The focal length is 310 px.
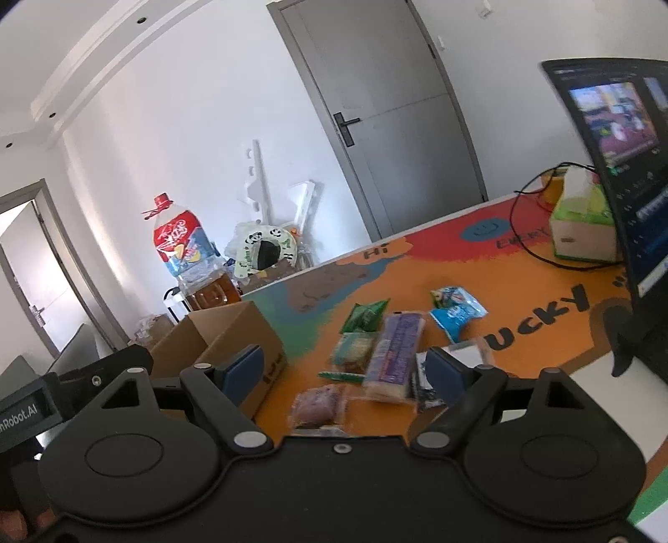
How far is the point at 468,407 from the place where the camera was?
0.221ft

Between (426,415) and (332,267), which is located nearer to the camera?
(426,415)

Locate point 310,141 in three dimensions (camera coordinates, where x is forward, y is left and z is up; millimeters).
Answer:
(1823, 202, 829)

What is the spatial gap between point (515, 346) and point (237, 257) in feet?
5.632

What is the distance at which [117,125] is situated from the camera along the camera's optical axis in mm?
1709

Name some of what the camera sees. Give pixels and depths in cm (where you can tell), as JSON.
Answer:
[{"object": "open cardboard box", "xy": [234, 330], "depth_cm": 32.9}, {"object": "long purple packet", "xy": [397, 349], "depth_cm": 29.6}, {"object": "blue packet", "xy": [455, 311], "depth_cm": 30.3}, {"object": "monitor", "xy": [618, 159]}, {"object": "green packet", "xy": [365, 315], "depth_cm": 37.4}, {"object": "green tissue box", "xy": [580, 222], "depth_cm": 28.6}]

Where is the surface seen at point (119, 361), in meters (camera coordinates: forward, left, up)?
(0.124, 0.113, -0.044)

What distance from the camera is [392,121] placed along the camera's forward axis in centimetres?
176.0

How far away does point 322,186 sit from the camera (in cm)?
194.3

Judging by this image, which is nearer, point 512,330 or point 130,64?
point 512,330

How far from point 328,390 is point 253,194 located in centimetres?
178.0

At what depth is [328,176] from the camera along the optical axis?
1.916 metres

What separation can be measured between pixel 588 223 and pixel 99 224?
9.872 feet

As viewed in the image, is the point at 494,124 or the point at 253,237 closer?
the point at 494,124

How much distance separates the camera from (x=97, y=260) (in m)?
2.161

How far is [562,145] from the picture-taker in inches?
33.73

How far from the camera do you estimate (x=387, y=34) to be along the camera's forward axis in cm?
150.5

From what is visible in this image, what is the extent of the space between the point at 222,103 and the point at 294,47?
587mm
